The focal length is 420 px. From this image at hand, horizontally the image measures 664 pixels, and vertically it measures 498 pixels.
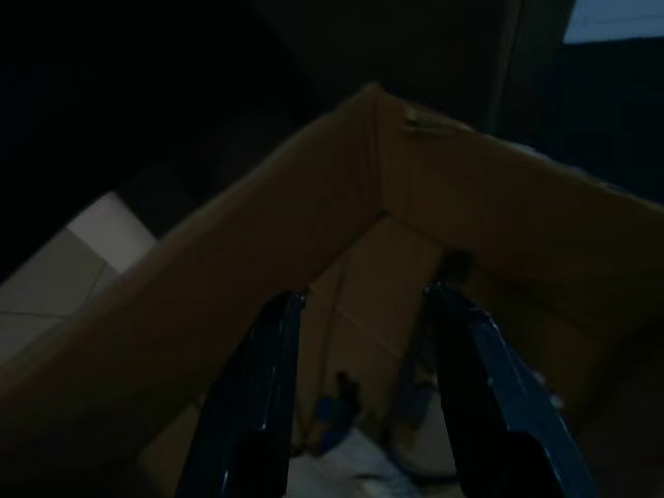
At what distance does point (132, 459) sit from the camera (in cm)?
36.3

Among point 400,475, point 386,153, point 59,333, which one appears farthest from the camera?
point 386,153

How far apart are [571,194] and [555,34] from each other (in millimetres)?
200

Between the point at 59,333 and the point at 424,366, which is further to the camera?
the point at 424,366

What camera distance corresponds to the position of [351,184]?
407mm

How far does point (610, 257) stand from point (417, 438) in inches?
8.22

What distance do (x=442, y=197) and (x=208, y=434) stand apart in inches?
14.46

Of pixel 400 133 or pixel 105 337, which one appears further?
pixel 400 133

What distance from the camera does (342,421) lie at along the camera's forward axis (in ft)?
1.183

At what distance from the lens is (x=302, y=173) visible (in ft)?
1.139

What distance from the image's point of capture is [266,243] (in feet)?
1.168

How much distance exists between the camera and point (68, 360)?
10.58 inches

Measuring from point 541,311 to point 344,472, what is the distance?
9.25 inches

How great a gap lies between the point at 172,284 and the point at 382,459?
204 mm

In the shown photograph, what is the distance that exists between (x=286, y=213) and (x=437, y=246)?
183 millimetres

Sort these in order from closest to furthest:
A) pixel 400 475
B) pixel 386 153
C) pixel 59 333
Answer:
pixel 59 333
pixel 400 475
pixel 386 153

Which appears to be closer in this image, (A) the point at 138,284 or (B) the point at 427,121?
(A) the point at 138,284

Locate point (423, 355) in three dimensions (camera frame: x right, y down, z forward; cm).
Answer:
(7.7, 9.6, 37.7)

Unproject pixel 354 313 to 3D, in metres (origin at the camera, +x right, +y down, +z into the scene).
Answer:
(0.017, 0.066, 0.423)

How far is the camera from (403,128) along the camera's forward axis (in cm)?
37.5

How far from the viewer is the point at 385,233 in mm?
474

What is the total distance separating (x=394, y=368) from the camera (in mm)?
386

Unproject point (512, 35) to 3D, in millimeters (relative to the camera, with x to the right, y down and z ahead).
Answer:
(172, -209, 417)
